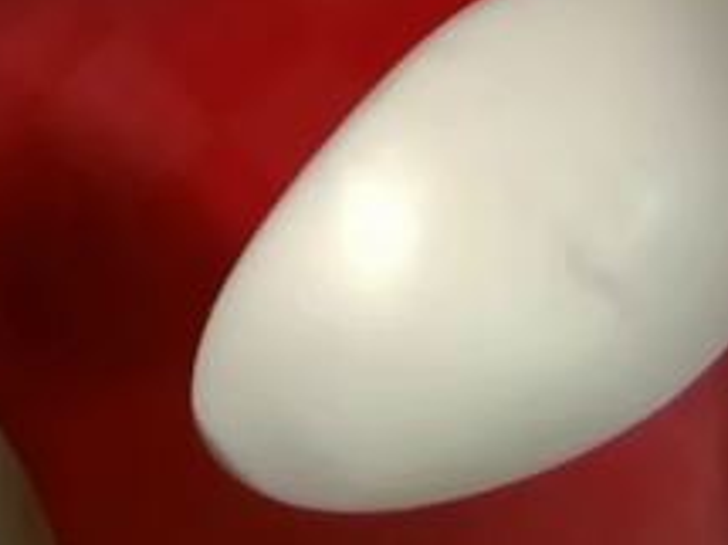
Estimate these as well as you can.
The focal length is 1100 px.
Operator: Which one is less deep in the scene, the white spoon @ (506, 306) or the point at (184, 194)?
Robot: white spoon @ (506, 306)
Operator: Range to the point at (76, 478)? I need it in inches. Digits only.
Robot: 4.4
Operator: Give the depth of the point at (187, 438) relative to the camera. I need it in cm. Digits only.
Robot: 11.1
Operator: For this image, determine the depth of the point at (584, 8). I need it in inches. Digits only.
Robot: 2.9
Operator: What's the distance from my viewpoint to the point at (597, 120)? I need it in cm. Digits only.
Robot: 7.4
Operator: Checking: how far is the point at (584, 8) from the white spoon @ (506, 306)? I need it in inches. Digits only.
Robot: 0.8
